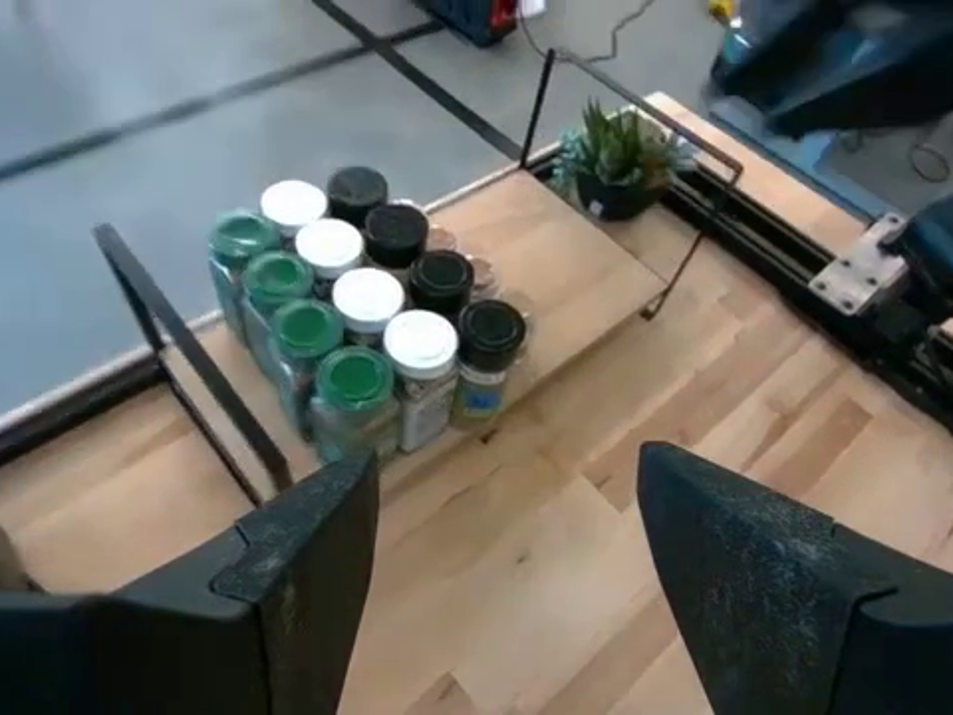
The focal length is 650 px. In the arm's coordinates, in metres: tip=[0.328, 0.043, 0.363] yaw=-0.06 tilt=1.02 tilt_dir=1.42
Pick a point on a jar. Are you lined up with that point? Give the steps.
Jar: pixel (419, 340)
Spot straight below the gripper: below the picture
Offset right in the picture: about 0.003 m
Offset up in the picture: about 0.201 m
Picture right, in the arm's axes = (cos(yaw), sin(yaw)) = (cos(-0.06), sin(-0.06)) = (0.998, -0.060)
Picture up, in the arm's axes = (-sin(yaw), cos(yaw)) = (0.060, 0.998)
Move = offset right * picture right + offset up * picture up = 0.003 * (0.998, -0.060) + 0.201 * (0.060, 0.998) = (0.015, 0.200) m
Target = tip + move = (0.328, 0.043) + (0.015, 0.200) = (0.343, 0.243) m
Distance to move = sqrt(0.015^2 + 0.200^2) = 0.201 m
Lined up (within 0.02 m)? 0.201 >= 0.02, so no
